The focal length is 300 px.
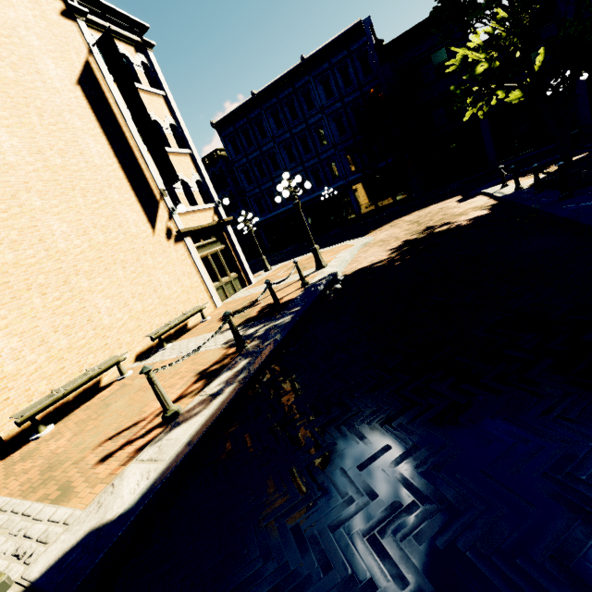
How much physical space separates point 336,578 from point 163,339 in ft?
30.5

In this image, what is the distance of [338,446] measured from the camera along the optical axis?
9.24 feet

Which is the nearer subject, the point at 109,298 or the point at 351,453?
the point at 351,453

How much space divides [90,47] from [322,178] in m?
19.5

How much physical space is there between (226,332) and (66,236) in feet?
16.8

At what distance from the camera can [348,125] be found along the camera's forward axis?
2461 centimetres

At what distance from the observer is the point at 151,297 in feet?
32.3

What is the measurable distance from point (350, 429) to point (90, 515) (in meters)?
2.83

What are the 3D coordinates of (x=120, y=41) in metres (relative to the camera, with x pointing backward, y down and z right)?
(-11.59, -9.97, -6.86)

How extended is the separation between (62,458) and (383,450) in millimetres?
5063

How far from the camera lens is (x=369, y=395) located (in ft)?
10.9

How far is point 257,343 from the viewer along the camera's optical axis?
19.9 feet

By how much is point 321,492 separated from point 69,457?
4409 mm

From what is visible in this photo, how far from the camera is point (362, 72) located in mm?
23094

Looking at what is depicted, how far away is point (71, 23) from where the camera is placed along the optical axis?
982 cm

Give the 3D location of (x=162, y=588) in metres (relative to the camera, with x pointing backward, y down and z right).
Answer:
(-2.19, 2.17, -0.99)

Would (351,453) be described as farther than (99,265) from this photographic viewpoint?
No

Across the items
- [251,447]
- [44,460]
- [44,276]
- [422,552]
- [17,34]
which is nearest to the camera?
[422,552]

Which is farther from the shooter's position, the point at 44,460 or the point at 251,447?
the point at 44,460

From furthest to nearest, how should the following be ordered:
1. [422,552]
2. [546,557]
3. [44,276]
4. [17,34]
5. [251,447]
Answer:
[17,34]
[44,276]
[251,447]
[422,552]
[546,557]

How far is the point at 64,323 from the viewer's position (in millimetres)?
7520

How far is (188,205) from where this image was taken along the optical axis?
12547mm

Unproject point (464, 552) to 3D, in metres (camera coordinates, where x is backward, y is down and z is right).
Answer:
(-1.69, 1.47, 0.97)
